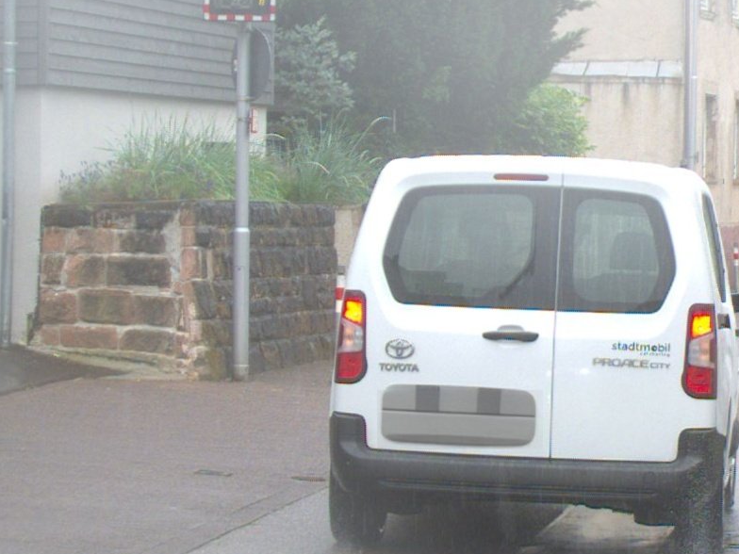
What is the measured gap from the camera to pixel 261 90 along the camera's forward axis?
31774mm

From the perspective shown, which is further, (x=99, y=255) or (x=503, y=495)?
(x=99, y=255)

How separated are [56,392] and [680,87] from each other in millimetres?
33129

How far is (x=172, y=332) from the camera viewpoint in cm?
2619

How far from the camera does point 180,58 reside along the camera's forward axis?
29.2m

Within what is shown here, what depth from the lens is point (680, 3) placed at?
55863mm

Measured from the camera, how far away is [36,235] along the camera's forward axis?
87.2 ft

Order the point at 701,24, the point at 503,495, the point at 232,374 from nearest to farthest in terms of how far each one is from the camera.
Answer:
the point at 503,495
the point at 232,374
the point at 701,24

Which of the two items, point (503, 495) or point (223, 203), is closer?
point (503, 495)

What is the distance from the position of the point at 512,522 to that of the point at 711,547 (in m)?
0.85

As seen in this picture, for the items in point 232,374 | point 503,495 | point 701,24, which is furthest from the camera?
point 701,24

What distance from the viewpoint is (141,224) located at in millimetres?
26418

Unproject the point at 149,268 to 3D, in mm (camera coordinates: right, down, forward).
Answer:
(-1792, -65, 26351)

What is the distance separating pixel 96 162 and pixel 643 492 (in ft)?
46.2

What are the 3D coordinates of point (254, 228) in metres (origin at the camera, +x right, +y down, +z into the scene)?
(-0.95, -0.40, 26.85)

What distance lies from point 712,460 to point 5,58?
547 inches

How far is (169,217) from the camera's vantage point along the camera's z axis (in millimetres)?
26403

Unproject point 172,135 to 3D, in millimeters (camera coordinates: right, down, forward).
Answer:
(-1686, -1209, 27759)

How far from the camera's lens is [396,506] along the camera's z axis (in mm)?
13835

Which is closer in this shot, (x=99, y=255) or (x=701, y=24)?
(x=99, y=255)

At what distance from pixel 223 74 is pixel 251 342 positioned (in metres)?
4.86

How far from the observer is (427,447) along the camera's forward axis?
13.8m

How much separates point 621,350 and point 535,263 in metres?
0.52
